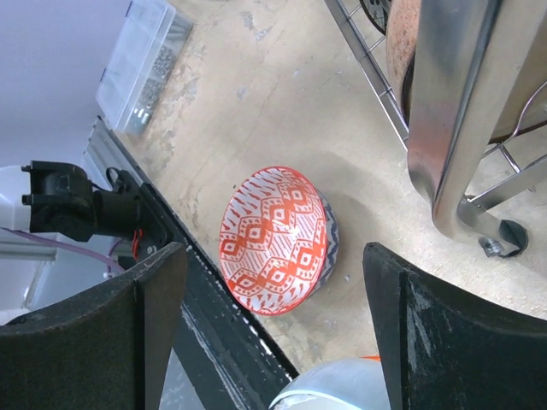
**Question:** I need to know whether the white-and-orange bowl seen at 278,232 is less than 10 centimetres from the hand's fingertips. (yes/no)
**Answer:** no

